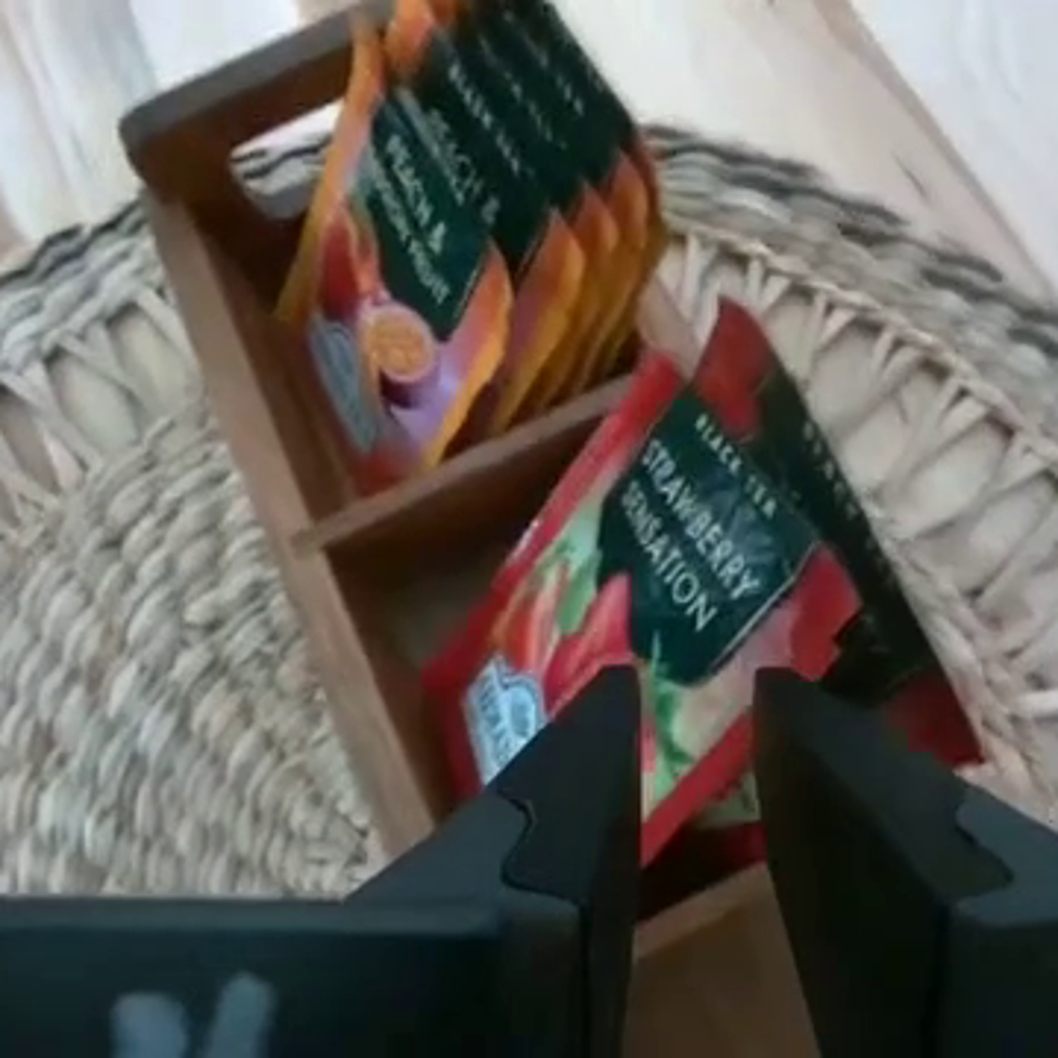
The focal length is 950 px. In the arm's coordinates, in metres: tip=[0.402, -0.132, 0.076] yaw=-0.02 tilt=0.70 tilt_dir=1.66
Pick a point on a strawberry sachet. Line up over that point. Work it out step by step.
Strawberry sachet: at (648, 601)
Going straight down, the gripper lands at: (696, 711)
Error right in the picture ≈ -0.005 m
Error up in the picture ≈ 0.015 m
Picture right, in the arm's axes = (cos(yaw), sin(yaw)) = (cos(-0.02), sin(-0.02)) = (1.000, -0.020)
Picture up, in the arm's axes = (-sin(yaw), cos(yaw)) = (0.020, 1.000)
Move = error right × picture right + error up × picture up = -0.005 × (1.000, -0.020) + 0.015 × (0.020, 1.000) = (-0.005, 0.015) m
Goal = tip + move = (0.402, -0.132) + (-0.005, 0.015) = (0.397, -0.117) m
Length of the move = √((-0.005)² + 0.015²) = 0.016 m
Lined up before moving (within 0.02 m)? 0.016 < 0.02, so yes
